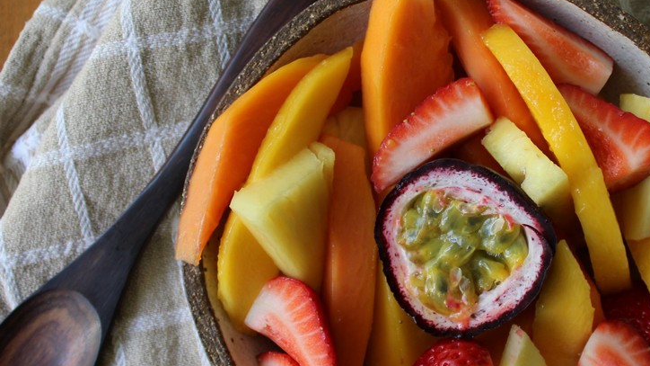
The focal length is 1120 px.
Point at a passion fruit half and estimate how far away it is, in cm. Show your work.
Position in the image: (462, 247)
Opposite edges: (396, 186), (527, 305)
Size in the image = sqrt((527 - 396)^2 + (305 - 186)^2) = 177 px
Real size: about 5.7 cm
Distance from the camera = focal length * real size / size in the image = 1120 * 5.7 / 177 = 36.1 cm
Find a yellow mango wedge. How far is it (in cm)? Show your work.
Position in the image: (268, 157)
Opposite edges: (228, 316), (349, 47)
Size in the image = sqrt((349 - 228)^2 + (316 - 47)^2) = 295 px
Real size: about 9.7 cm
Distance from the camera = focal length * real size / size in the image = 1120 * 9.7 / 295 = 36.8 cm
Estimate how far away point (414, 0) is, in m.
0.365
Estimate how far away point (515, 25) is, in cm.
37.2
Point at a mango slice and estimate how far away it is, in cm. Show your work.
Position in the image: (566, 157)
Opposite edges: (504, 24), (628, 287)
Size in the image = sqrt((628 - 504)^2 + (287 - 24)^2) = 291 px
Real size: about 9.3 cm
Distance from the camera = focal length * real size / size in the image = 1120 * 9.3 / 291 = 35.8 cm
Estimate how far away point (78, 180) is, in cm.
42.6
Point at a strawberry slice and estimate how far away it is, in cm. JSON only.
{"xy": [552, 43], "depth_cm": 37.2}
